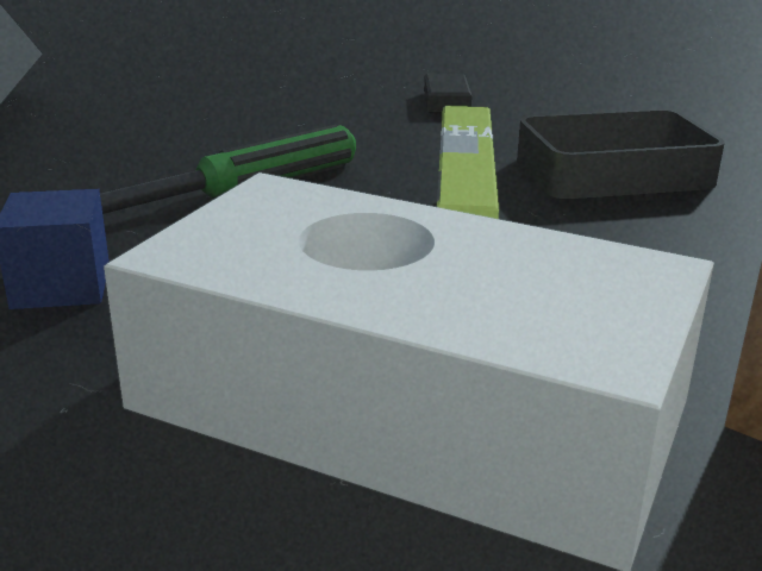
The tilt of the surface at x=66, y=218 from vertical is 89°.
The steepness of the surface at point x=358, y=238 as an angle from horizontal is 90°.
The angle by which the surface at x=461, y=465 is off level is 90°.
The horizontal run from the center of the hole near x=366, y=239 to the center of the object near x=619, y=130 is 16.6 cm.
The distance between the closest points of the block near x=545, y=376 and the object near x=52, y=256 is 3.7 cm.
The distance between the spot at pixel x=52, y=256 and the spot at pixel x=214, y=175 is 7.8 cm.
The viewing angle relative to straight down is 62°.
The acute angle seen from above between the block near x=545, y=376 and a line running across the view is 25°.
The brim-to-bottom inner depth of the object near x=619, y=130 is 1.4 cm.
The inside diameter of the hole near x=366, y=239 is 3.0 cm.
